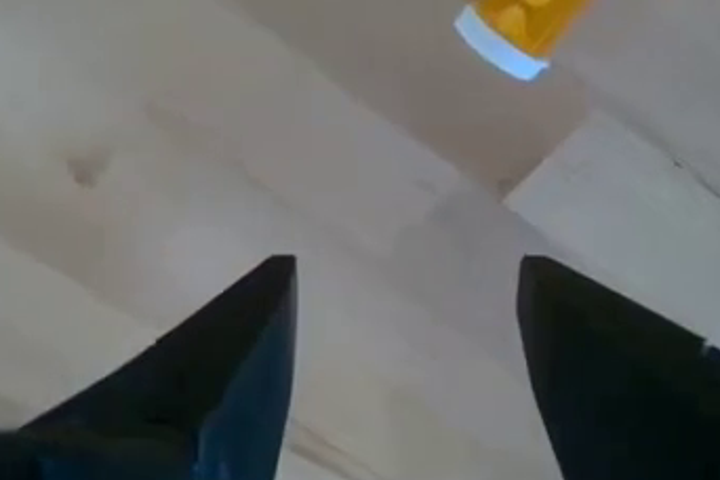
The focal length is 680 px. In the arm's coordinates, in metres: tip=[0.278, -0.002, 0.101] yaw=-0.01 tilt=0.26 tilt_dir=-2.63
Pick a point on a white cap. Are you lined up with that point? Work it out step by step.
White cap: at (518, 64)
Spot straight below the gripper: (470, 60)
Error right in the picture ≈ 0.014 m
Error up in the picture ≈ 0.001 m
Picture right, in the arm's axes = (cos(yaw), sin(yaw)) = (cos(-0.01), sin(-0.01)) = (1.000, -0.010)
Picture up, in the arm's axes = (-sin(yaw), cos(yaw)) = (0.010, 1.000)
Move = error right × picture right + error up × picture up = 0.014 × (1.000, -0.010) + 0.001 × (0.010, 1.000) = (0.014, 0.001) m
Goal = tip + move = (0.278, -0.002) + (0.014, 0.001) = (0.292, -0.001) m
Length of the move = √(0.014² + 0.001²) = 0.014 m
Lined up (within 0.02 m)? 0.014 < 0.02, so yes
